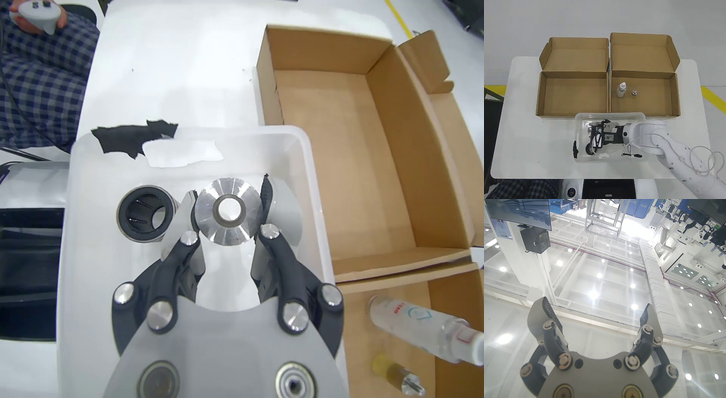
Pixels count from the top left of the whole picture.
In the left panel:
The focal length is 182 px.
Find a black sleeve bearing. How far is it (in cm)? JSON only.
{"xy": [146, 216], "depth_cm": 19.8}
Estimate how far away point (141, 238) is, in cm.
15.4
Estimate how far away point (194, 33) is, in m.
0.303
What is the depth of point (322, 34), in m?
0.237
